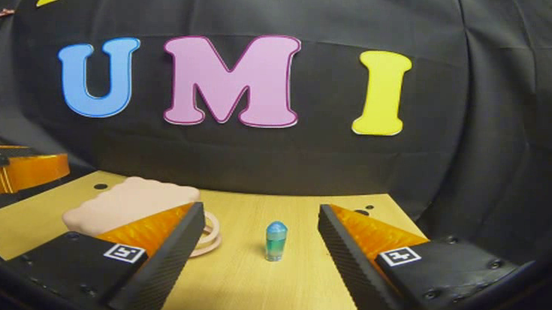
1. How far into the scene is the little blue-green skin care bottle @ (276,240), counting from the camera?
About 17.1 in.
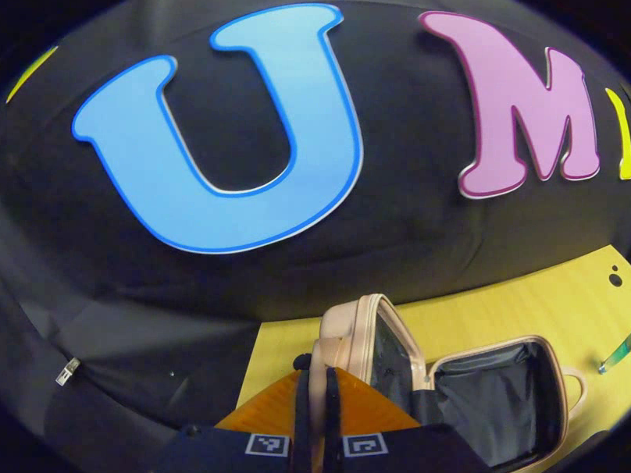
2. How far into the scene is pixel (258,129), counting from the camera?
About 9.2 in.
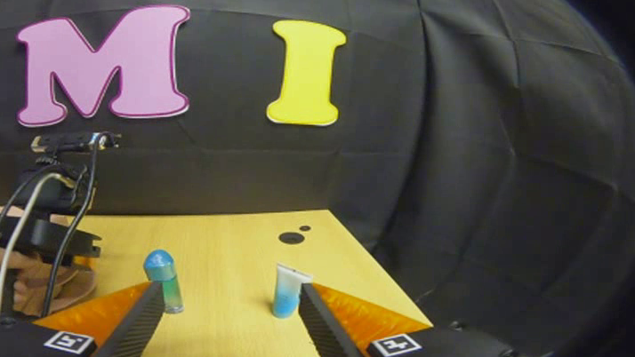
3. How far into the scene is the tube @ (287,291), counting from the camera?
About 13.4 in.
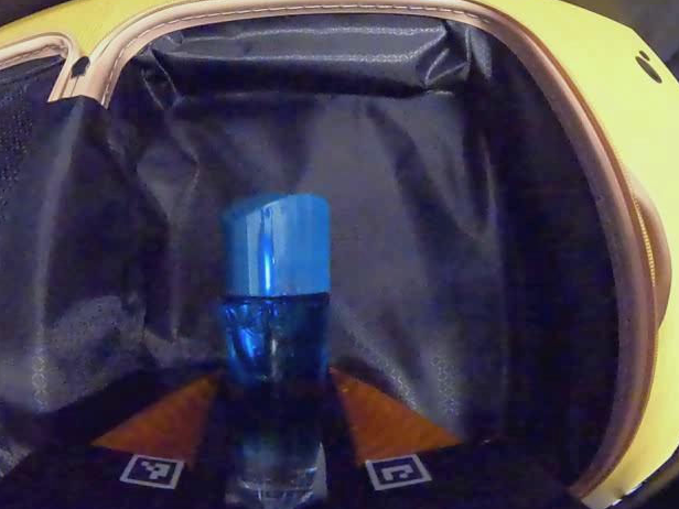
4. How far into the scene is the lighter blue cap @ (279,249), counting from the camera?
About 4.4 in.
